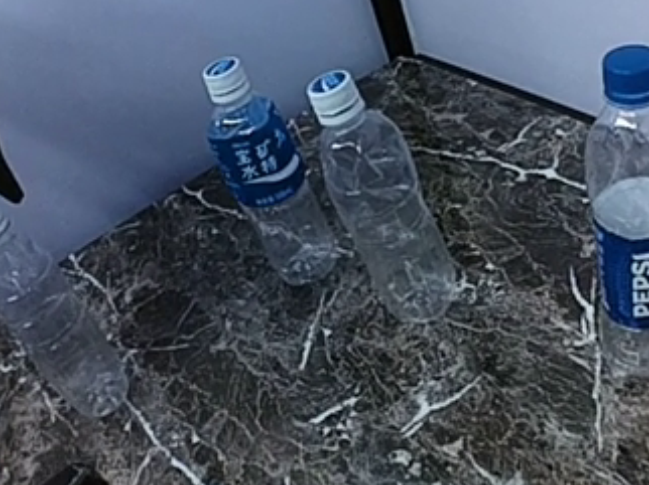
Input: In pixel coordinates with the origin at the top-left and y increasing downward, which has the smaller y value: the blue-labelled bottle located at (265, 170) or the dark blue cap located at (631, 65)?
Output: The dark blue cap
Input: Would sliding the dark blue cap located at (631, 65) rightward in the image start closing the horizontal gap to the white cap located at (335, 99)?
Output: No
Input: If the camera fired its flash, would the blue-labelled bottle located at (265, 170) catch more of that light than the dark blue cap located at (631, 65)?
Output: No
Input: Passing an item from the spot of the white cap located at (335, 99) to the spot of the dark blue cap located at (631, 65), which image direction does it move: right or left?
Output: Right
